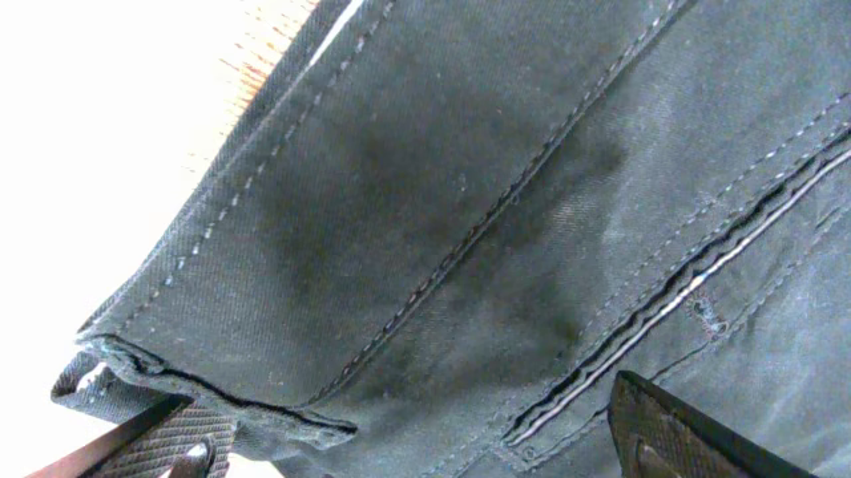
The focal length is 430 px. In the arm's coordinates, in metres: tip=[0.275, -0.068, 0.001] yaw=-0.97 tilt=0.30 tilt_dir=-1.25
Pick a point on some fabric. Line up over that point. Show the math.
Fabric: pixel (515, 210)
Going straight down, the gripper lands at: (417, 379)
Gap right in the picture ≈ 0.021 m
Gap up in the picture ≈ 0.039 m
Picture right, in the arm's axes = (cos(yaw), sin(yaw)) = (cos(-0.97), sin(-0.97)) = (0.565, -0.825)
Picture up, in the arm's axes = (-sin(yaw), cos(yaw)) = (0.825, 0.565)
Move = gap right × picture right + gap up × picture up = 0.021 × (0.565, -0.825) + 0.039 × (0.825, 0.565) = (0.044, 0.005) m
Goal = tip + move = (0.275, -0.068) + (0.044, 0.005) = (0.319, -0.063) m
Length of the move = √(0.044² + 0.005²) = 0.044 m
Already lined up (within 0.02 m)? 0.044 ≥ 0.02, so no
